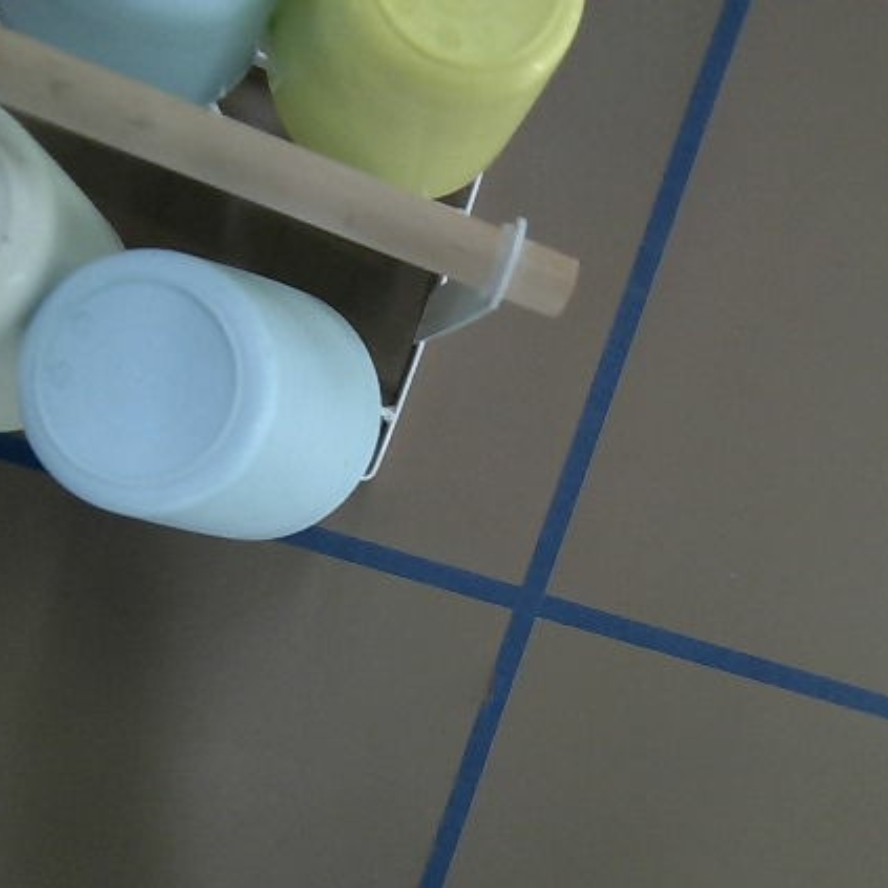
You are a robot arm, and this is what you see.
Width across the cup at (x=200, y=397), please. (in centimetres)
5.7 centimetres
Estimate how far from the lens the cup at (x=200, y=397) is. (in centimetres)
20.2 centimetres
